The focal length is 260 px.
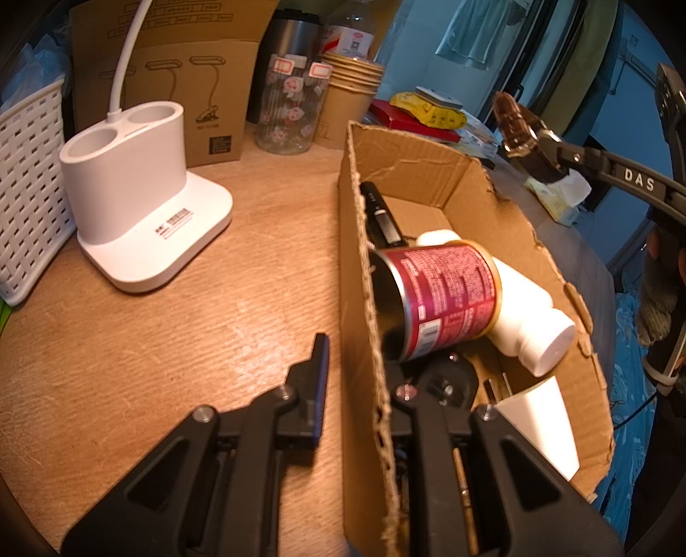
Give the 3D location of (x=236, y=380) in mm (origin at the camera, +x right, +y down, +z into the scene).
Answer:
(-49, 49, 110)

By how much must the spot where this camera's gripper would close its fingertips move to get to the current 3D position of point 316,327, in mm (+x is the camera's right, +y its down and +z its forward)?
(-13, -7, 9)

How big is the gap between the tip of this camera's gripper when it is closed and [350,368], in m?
0.025

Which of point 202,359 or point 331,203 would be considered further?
point 331,203

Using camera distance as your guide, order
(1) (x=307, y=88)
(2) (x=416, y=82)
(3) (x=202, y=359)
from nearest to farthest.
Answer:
1. (3) (x=202, y=359)
2. (1) (x=307, y=88)
3. (2) (x=416, y=82)

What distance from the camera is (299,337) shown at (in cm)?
13.3

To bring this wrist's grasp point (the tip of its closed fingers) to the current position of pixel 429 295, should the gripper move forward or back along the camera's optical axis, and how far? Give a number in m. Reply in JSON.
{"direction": "back", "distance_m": 0.032}

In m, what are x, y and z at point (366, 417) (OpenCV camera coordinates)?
(0.008, 0.045, 0.075)

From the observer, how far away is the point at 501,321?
4.54 inches

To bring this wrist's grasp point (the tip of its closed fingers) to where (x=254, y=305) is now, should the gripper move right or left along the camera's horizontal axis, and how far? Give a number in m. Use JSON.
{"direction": "left", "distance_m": 0.047}

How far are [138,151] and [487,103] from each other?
126.2 centimetres

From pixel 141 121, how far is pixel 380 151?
192 millimetres

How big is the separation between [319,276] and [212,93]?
17.6cm

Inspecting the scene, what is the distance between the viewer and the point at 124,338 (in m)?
0.099

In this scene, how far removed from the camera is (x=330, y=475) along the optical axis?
0.093m

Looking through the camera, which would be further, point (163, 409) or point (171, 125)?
point (171, 125)

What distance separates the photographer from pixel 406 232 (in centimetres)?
20.8

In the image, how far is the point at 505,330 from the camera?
11.4cm

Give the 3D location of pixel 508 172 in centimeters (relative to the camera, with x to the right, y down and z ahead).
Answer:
(39.2, -24.3, 49.2)

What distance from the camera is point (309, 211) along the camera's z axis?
201 millimetres

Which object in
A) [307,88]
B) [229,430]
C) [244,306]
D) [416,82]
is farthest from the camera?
[416,82]

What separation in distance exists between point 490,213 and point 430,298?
0.435 ft

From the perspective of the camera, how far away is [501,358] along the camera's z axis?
147 millimetres

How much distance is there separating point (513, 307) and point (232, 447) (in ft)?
0.444

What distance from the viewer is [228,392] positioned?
105mm

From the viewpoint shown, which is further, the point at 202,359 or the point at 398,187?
the point at 398,187

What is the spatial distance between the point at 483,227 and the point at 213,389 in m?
0.215
